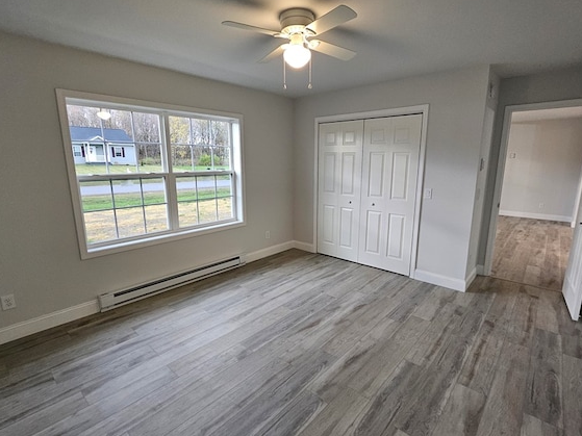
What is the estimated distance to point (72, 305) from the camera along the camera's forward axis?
9.06ft

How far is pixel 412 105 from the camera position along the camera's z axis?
3387 millimetres

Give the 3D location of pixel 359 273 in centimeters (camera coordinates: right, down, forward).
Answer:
(94, 76, 387)

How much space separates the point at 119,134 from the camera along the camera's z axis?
299 centimetres

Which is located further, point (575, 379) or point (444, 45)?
point (444, 45)

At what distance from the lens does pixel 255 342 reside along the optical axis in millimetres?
2412

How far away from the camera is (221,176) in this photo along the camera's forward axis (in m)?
3.96

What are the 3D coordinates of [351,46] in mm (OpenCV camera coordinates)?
(528, -1491, 2490)

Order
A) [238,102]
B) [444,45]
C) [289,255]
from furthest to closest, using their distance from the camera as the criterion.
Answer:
1. [289,255]
2. [238,102]
3. [444,45]

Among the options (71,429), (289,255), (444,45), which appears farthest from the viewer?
(289,255)

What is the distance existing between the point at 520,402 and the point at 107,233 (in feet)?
12.2

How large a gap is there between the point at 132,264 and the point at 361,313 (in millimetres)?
2491

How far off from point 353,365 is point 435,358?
66cm

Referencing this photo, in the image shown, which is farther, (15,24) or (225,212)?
(225,212)

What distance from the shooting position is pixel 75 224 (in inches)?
106

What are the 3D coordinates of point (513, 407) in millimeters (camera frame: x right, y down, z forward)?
(1392, 1183, 1740)

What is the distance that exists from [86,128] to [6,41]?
30.1 inches

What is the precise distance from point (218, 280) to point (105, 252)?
1292mm

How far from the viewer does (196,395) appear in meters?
1.88

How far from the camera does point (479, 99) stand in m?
2.93

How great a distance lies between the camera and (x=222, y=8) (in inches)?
74.5

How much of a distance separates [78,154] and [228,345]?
225 cm
